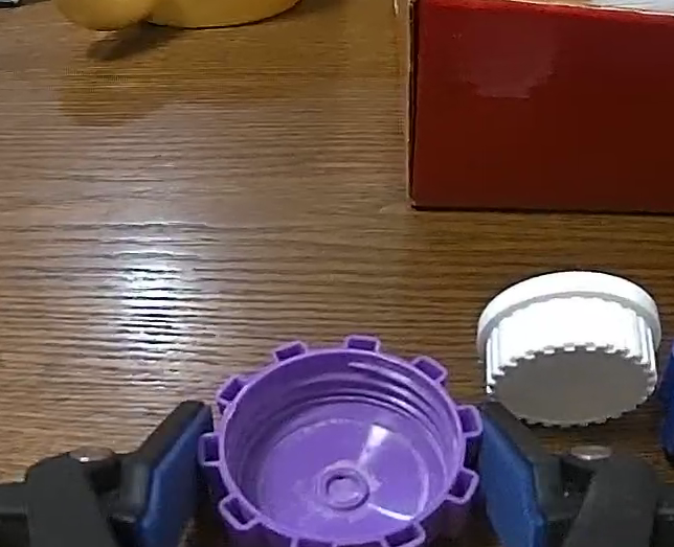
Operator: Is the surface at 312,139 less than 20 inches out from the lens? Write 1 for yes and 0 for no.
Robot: 1
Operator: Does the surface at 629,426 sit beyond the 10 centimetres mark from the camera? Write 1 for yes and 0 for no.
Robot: 1
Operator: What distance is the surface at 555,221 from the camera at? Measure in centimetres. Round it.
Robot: 23 centimetres
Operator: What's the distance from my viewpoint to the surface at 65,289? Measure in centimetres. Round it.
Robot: 21 centimetres
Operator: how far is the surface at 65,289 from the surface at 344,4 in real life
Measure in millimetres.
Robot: 224 millimetres
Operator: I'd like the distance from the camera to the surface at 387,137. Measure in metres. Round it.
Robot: 0.27 metres
